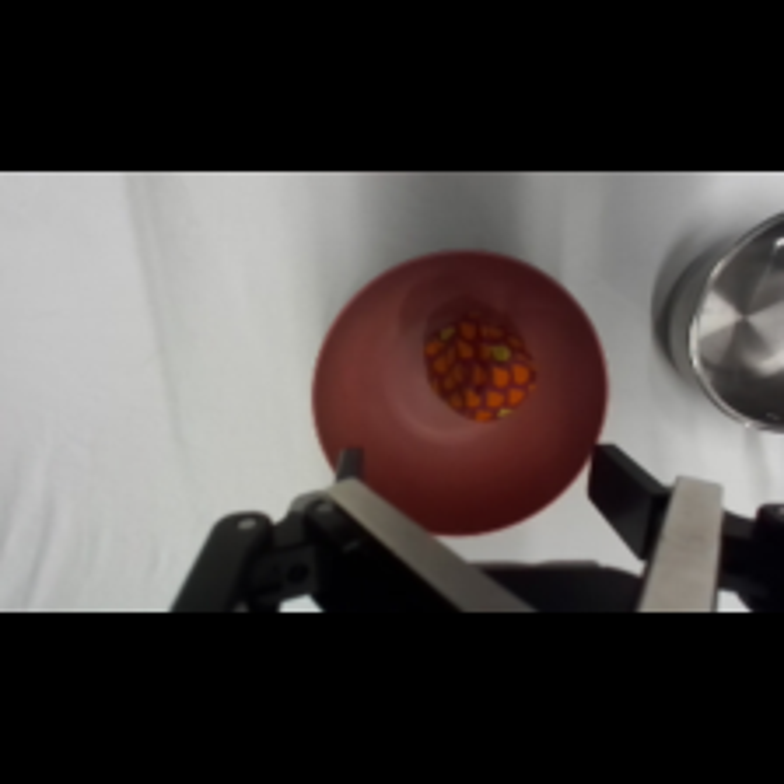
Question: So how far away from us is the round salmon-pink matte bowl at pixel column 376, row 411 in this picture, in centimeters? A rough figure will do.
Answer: 30 cm

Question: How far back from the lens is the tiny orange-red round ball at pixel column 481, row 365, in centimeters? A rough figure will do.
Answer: 30 cm

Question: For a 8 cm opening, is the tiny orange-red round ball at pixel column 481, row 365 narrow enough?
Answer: yes

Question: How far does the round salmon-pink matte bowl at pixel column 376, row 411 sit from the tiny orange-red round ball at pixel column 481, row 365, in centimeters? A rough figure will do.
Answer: 8 cm

